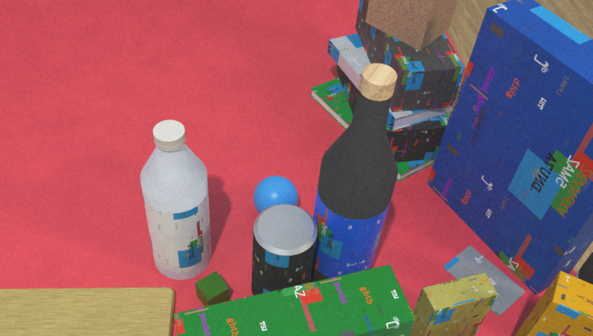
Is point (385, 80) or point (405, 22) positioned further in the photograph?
point (405, 22)

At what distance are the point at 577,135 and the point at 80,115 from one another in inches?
25.95

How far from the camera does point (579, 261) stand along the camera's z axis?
152.3cm

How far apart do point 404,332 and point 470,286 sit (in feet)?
0.41

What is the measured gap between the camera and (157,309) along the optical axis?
672 millimetres

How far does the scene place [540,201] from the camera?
26.43 inches

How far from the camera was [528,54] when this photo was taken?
2.019 feet

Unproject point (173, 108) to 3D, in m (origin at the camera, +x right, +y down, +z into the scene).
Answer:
(-0.185, -0.089, 0.912)

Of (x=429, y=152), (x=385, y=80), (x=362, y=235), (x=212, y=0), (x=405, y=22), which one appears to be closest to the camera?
(x=385, y=80)

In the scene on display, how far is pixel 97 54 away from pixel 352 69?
424 mm

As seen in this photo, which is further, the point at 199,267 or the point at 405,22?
the point at 405,22

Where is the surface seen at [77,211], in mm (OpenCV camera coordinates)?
(-276, 54, 770)

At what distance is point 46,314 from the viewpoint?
658 millimetres

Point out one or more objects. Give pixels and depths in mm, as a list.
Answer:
- bottle (176, 204): 613 mm
- ball (274, 192): 744 mm
- box (454, 306): 615 mm

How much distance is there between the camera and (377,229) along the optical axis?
0.63 m

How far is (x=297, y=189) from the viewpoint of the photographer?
821mm

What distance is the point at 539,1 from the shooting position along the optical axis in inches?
92.97

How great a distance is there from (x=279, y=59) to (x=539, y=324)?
60.8cm
